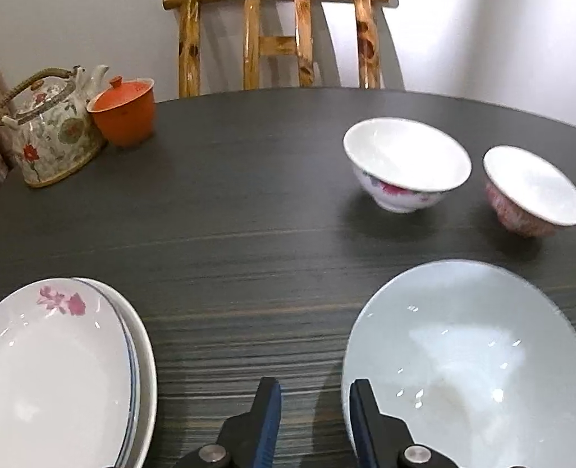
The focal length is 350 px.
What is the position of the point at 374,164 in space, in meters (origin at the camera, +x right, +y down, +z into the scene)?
(0.080, -0.068, 0.314)

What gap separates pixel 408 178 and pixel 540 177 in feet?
0.491

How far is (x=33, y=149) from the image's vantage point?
1.087 ft

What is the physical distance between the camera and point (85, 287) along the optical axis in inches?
8.03

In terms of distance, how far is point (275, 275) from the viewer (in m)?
0.256

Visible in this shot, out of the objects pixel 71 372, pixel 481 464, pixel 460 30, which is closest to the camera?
pixel 481 464

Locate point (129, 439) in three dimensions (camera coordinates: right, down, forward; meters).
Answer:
(-0.083, 0.099, 0.138)

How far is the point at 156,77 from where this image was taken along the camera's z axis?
65.7 cm

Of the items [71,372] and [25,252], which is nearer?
[71,372]

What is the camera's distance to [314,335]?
0.221m

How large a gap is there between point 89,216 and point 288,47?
456mm

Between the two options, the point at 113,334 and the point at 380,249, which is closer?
the point at 113,334

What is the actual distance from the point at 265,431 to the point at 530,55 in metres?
0.891

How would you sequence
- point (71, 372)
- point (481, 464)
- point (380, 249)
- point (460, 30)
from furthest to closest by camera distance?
point (460, 30), point (380, 249), point (71, 372), point (481, 464)

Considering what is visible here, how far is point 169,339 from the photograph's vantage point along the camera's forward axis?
22.1 centimetres

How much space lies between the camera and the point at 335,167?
35.0 cm

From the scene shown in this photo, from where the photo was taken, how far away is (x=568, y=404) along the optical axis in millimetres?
130

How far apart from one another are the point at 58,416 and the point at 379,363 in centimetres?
21.4

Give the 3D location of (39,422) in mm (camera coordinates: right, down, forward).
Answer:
(-172, 115, 161)

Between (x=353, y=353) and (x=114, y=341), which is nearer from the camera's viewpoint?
(x=353, y=353)

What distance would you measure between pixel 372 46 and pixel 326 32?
0.403ft

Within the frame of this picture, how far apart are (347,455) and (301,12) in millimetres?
651

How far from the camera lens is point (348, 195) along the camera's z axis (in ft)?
1.042
